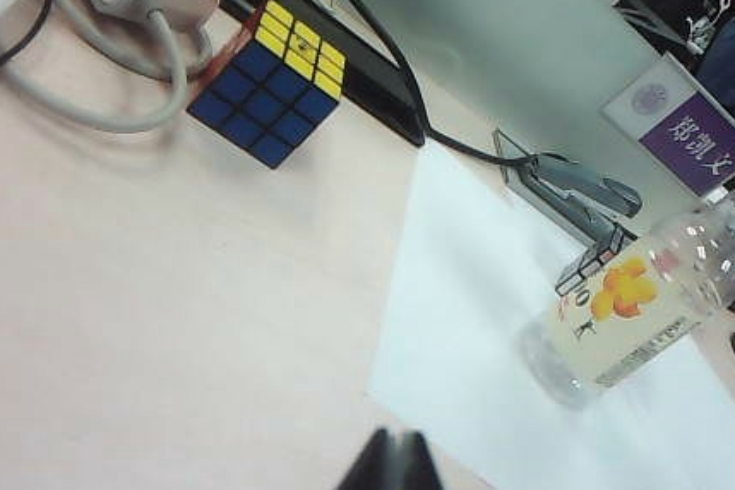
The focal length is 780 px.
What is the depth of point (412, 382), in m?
0.399
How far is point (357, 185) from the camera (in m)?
0.495
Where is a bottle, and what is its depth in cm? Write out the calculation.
Position in the image: (617, 317)
Edge pixels: (641, 236), (701, 322)
Apparent span = √((701 − 641)² + (322 − 236)²) = 105 px
Actual span ≈ 6.2 cm
Depth = focal length × actual span ÷ apparent span = 780 × 6.2 ÷ 105 = 46.1 cm
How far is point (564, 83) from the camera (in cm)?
77.2
